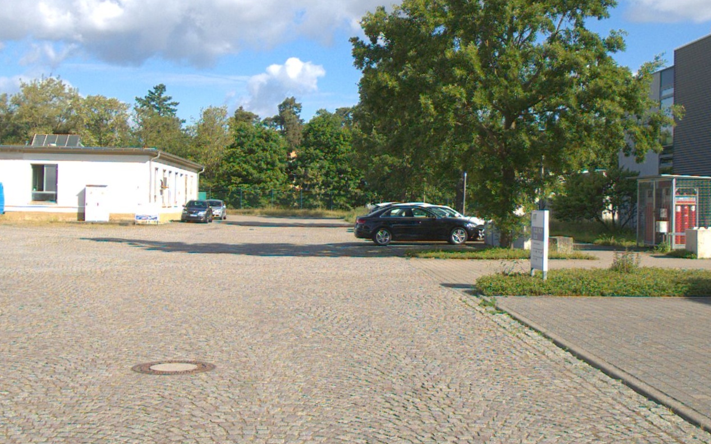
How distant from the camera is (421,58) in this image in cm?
2518

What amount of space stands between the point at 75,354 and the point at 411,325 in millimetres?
4293

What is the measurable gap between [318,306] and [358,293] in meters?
2.04

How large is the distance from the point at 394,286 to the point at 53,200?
4214 centimetres

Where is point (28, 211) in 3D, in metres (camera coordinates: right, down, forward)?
(-19.29, -0.58, 52.88)

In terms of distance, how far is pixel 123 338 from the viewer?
10.4 m

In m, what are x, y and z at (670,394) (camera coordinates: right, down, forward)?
(2.57, 1.35, 7.52)

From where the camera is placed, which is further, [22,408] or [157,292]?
[157,292]

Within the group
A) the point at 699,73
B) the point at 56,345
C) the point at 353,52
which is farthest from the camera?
the point at 699,73

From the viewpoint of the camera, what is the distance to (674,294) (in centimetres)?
1536

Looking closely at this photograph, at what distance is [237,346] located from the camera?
9.90 m

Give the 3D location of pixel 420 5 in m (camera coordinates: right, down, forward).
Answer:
(1.75, -5.57, 24.42)

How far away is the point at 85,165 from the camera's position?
53.0m

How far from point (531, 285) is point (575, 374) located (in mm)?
7073

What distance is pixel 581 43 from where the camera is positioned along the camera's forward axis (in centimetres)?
2541

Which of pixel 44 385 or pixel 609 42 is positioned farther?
pixel 609 42

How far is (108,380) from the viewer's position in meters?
7.97

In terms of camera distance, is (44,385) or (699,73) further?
(699,73)

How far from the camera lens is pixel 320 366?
348 inches

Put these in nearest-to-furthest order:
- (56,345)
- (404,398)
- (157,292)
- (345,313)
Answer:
(404,398), (56,345), (345,313), (157,292)

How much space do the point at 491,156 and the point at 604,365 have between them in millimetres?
18293

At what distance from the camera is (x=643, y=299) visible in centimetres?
1491

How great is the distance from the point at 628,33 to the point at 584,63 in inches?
188
